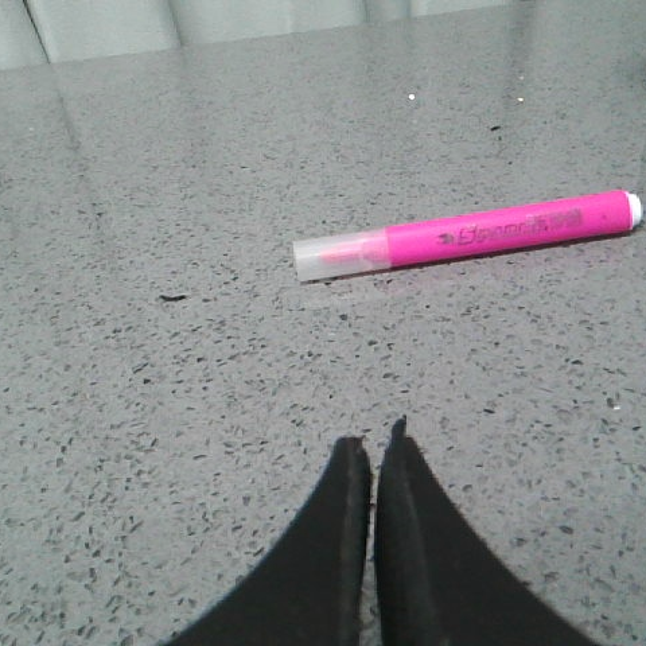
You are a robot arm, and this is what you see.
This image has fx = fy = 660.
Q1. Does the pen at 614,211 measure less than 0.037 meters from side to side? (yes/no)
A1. yes

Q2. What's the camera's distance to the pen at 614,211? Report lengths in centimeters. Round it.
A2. 25 centimeters

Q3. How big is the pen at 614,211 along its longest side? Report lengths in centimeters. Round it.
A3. 13 centimeters

